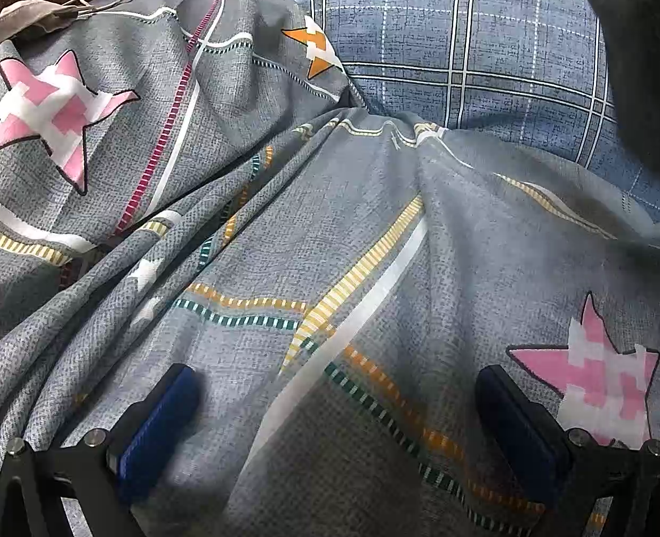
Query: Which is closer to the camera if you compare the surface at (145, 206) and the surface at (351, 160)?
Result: the surface at (145, 206)
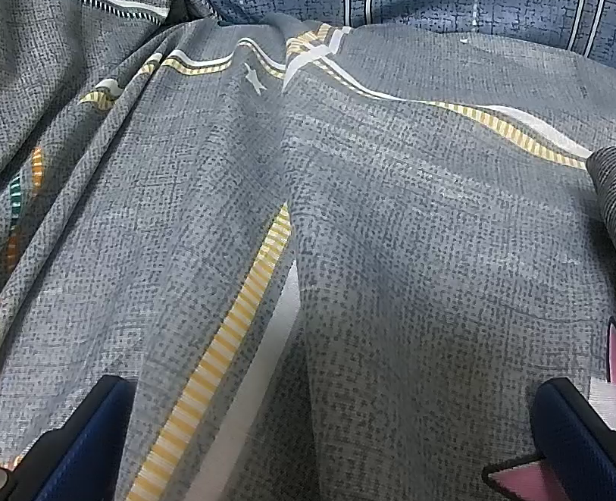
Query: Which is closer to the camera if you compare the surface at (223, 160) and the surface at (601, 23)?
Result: the surface at (223, 160)
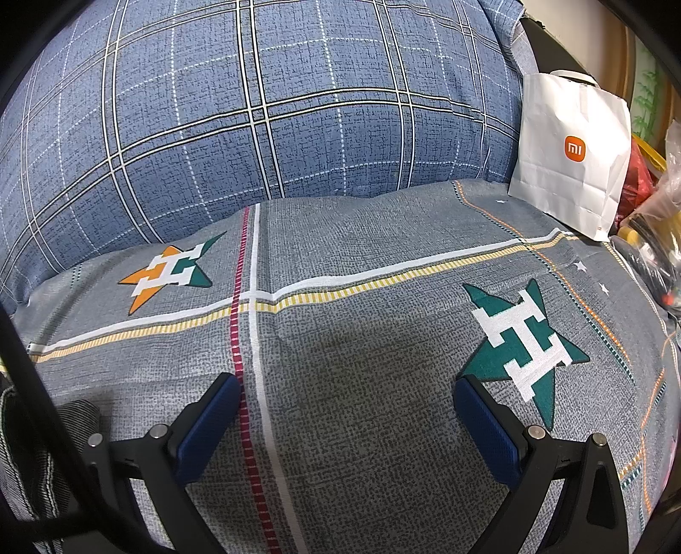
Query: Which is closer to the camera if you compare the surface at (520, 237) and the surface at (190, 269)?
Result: the surface at (190, 269)
